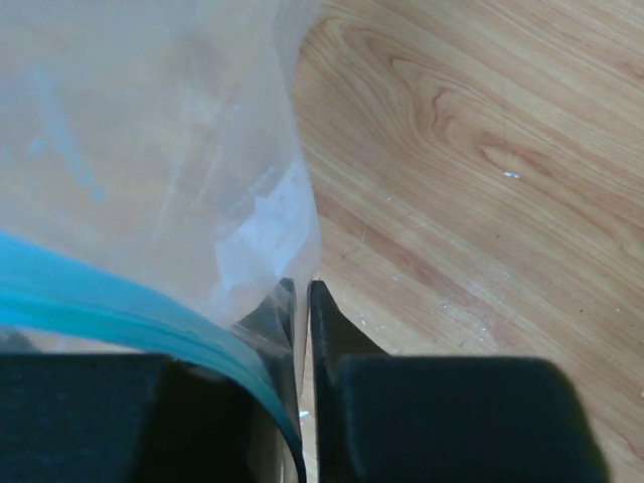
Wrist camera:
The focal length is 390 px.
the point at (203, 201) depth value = 31cm
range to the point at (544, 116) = 25cm
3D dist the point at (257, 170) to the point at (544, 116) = 20cm
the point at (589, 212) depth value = 25cm
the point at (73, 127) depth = 33cm
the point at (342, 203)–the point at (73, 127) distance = 24cm
